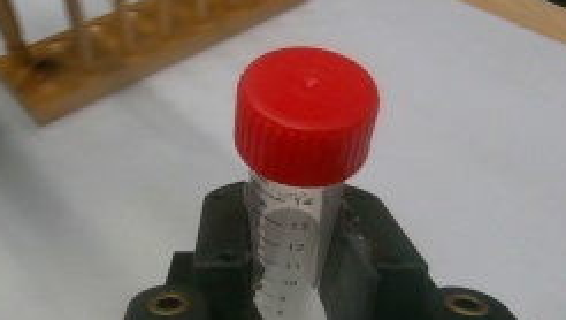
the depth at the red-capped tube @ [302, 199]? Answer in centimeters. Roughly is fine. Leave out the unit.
8
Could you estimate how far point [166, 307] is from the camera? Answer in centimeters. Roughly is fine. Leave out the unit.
7
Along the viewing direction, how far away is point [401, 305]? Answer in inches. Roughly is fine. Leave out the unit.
3
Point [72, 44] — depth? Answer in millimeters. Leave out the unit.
337
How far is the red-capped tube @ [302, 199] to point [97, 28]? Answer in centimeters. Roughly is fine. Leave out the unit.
32
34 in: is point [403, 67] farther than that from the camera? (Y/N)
N.
